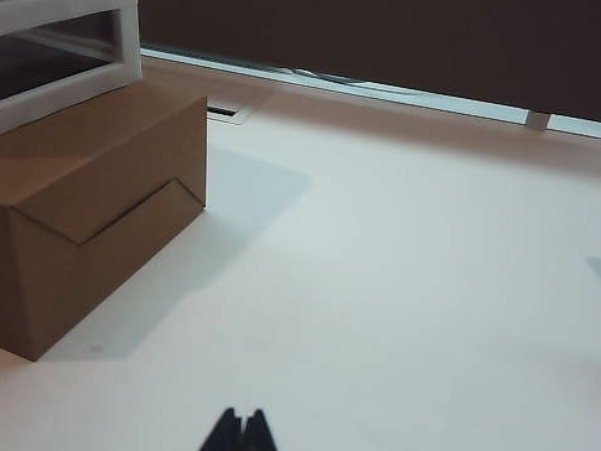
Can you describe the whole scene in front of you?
A pale tabletop fills most of the view, with a brown box at the left casting a soft shadow. A white-framed object with a dark middle sits on the box, and a wide dark panel runs along the top of the view. The dark tips of my gripper are just visible at the bottom edge.
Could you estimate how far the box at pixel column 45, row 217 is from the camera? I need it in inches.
Looks like 10.2 inches.
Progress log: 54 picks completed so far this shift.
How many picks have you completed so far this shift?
54 picks
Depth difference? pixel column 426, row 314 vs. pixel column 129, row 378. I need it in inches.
Around 2.5 inches deeper.
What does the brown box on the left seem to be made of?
Cardboard
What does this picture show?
It shows a mostly empty white surface with a brown box on the left and a white-framed object resting on top of it.
